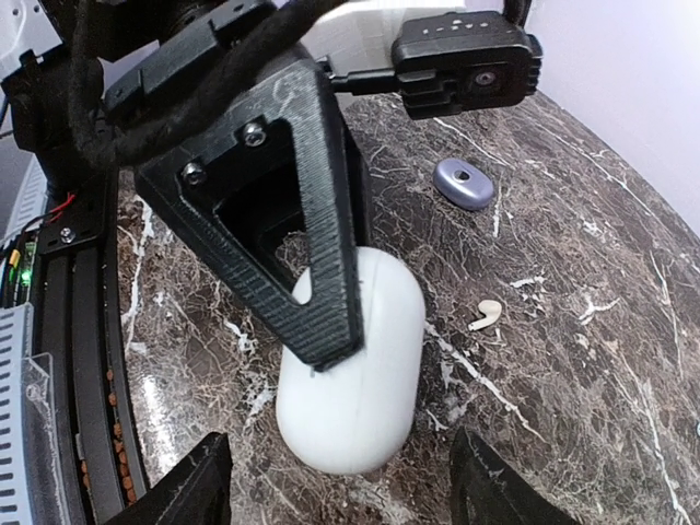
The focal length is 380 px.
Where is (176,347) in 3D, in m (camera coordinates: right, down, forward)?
(-0.109, 0.056, 0.232)

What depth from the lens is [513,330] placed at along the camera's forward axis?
0.264 metres

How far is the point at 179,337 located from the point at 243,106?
0.189 m

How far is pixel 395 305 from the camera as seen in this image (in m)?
0.096

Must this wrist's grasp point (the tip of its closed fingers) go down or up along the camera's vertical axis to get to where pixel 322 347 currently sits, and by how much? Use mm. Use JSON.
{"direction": "up", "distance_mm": 32}

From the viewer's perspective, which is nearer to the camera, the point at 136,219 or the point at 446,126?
the point at 136,219

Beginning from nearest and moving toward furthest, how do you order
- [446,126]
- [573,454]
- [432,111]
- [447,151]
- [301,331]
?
[301,331] → [432,111] → [573,454] → [447,151] → [446,126]

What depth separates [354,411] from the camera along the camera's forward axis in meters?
0.088

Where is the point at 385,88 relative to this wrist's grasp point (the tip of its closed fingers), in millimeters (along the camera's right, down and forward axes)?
(16, -115, 31)

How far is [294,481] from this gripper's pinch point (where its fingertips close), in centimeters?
12.1

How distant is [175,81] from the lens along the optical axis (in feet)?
0.303

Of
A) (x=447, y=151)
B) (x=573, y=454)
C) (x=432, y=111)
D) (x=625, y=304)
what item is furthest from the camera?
(x=447, y=151)

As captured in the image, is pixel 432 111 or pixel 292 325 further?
pixel 432 111

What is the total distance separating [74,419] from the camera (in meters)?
0.190

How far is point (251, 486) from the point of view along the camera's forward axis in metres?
0.183

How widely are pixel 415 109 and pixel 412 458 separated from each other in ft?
0.618

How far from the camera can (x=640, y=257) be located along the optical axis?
1.092ft

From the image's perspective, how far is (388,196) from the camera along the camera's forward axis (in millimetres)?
344

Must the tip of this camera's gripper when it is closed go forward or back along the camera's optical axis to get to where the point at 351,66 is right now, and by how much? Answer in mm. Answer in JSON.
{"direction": "forward", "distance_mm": 34}

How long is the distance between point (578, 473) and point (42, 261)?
45.3 centimetres

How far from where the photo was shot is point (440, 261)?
0.299m

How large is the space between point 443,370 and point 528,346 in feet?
0.249

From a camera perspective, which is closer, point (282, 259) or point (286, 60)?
point (286, 60)

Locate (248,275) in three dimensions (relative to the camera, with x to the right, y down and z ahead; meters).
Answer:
(-0.023, 0.003, 0.093)

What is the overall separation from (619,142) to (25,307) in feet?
2.707

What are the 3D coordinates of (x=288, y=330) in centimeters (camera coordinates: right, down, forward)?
(-1.3, 1.6, 9.0)

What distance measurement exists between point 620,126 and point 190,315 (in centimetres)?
69.4
